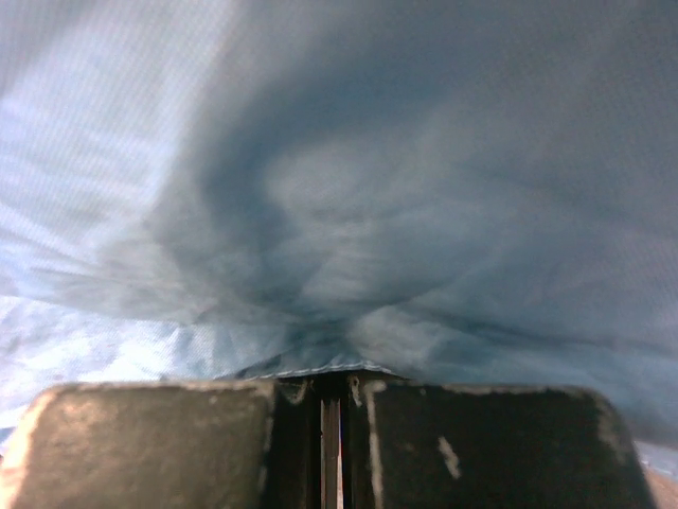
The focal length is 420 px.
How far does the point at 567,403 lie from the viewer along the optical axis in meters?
0.039

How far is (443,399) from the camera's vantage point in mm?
40

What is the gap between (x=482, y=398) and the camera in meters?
0.040
